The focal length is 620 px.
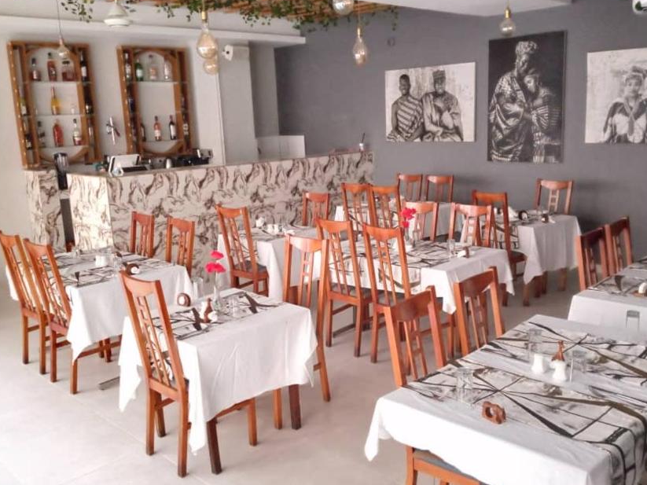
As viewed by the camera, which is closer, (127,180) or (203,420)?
(203,420)

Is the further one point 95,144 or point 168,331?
point 95,144

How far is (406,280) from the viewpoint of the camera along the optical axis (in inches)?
157

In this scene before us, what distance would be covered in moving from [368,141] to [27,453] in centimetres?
603

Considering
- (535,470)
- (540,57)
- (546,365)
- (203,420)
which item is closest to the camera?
(535,470)

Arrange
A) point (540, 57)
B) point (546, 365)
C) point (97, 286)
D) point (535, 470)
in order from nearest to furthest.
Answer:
point (535, 470), point (546, 365), point (97, 286), point (540, 57)

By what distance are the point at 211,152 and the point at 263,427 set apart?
17.6ft

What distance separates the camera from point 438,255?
4358 mm

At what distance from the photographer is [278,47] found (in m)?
9.52

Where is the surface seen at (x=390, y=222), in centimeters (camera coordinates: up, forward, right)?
(19, 591, 63)

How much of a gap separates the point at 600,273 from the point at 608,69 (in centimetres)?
207

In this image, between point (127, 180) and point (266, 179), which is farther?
point (266, 179)

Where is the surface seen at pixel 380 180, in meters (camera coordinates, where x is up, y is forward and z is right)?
(0.82, 8.29, 0.75)

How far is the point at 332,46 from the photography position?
8692 millimetres

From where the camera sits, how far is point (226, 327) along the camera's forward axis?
3.07m

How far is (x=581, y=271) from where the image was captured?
338 cm

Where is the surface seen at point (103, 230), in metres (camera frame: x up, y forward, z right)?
(0.11, 5.72, -2.00)

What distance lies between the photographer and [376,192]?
5.99 metres

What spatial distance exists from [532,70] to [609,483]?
566 cm

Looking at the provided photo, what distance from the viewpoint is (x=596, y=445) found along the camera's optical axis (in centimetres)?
176

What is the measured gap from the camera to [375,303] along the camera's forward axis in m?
4.17

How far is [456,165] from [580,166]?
152cm

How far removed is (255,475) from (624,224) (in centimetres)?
266
